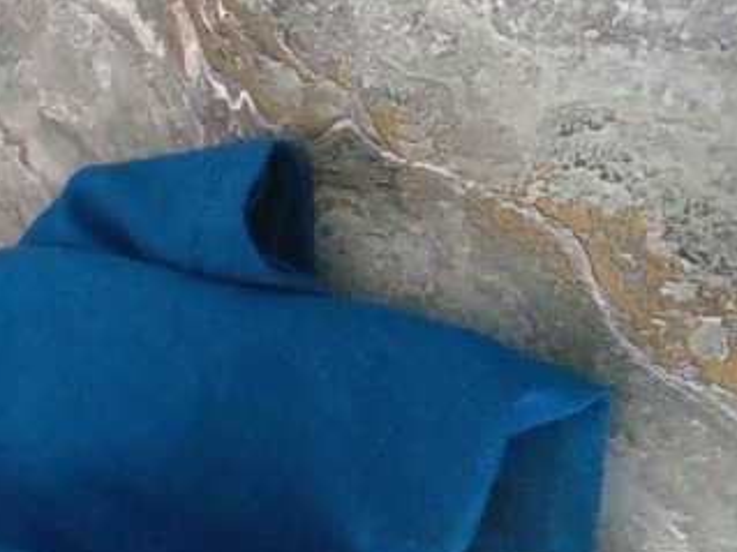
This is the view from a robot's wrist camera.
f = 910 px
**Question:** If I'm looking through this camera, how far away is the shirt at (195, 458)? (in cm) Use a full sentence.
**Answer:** The shirt at (195, 458) has a depth from the camera of 14 centimetres.

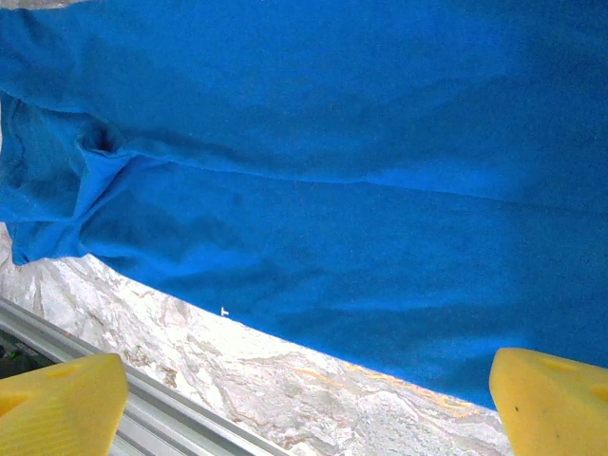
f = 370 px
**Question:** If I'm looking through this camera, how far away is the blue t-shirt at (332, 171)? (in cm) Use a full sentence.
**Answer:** The blue t-shirt at (332, 171) has a depth from the camera of 21 centimetres.

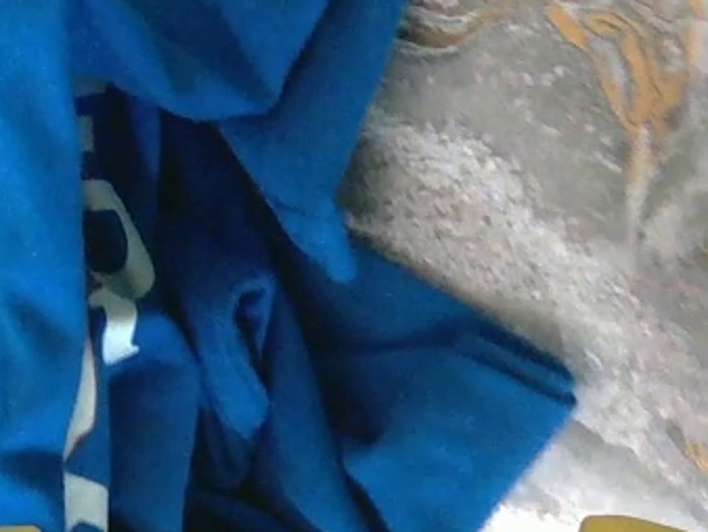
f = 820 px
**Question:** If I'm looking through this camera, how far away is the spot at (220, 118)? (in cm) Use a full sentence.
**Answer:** The spot at (220, 118) has a depth from the camera of 16 centimetres.

